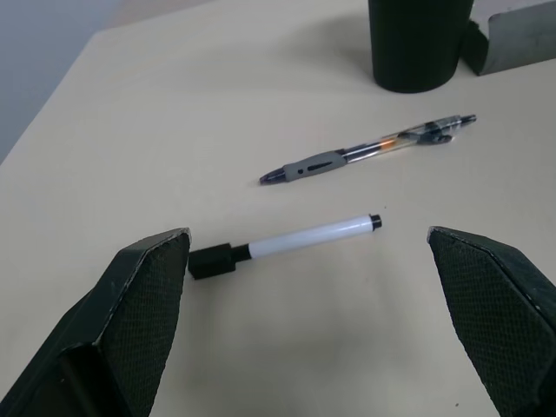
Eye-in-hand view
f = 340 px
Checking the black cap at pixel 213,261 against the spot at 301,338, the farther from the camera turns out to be the black cap at pixel 213,261.
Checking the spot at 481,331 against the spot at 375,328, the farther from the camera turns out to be the spot at 375,328.
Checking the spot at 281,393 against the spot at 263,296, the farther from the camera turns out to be the spot at 263,296.
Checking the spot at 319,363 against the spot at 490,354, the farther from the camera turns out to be the spot at 319,363.
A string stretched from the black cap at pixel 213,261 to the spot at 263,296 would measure 33 mm.
